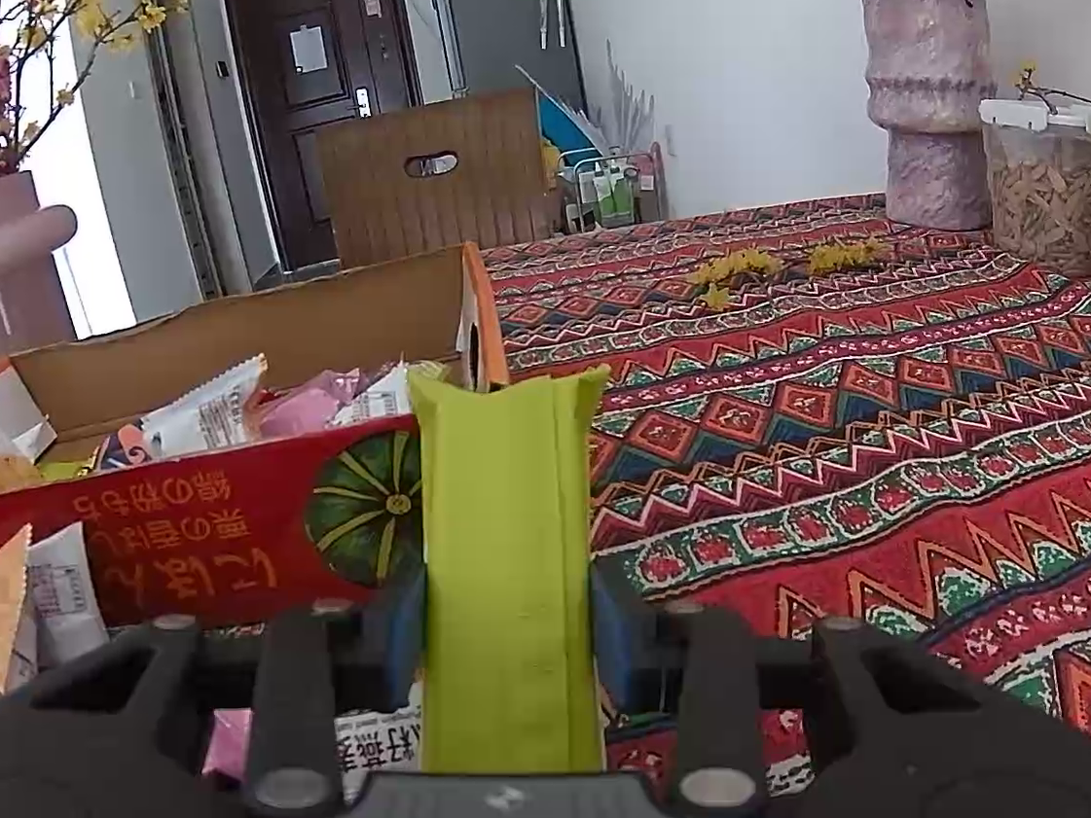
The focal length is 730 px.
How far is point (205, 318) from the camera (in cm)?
40.9
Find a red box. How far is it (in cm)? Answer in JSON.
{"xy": [205, 535], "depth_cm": 21.4}
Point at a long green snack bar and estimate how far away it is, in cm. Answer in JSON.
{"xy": [503, 460], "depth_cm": 14.2}
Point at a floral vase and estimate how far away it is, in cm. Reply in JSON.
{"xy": [930, 48], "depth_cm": 48.4}
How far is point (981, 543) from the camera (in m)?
0.198
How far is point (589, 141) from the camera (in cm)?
230.4
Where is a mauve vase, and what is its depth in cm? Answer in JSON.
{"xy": [6, 236], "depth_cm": 49.0}
